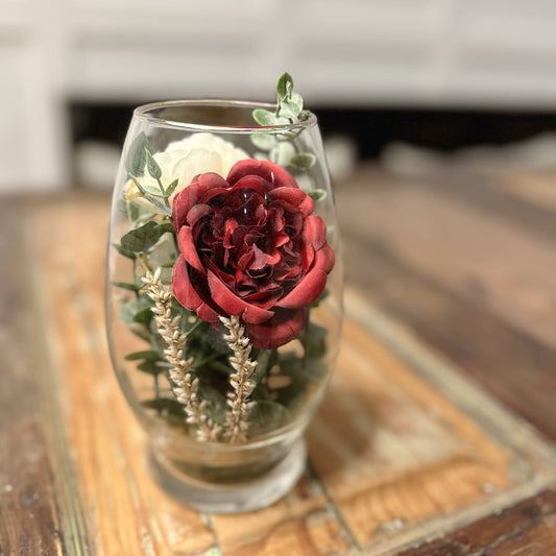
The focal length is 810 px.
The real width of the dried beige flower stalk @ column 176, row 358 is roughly 0.010 m.
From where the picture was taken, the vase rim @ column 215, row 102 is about 0.369 m away.
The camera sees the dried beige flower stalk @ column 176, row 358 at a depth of 0.333 m.
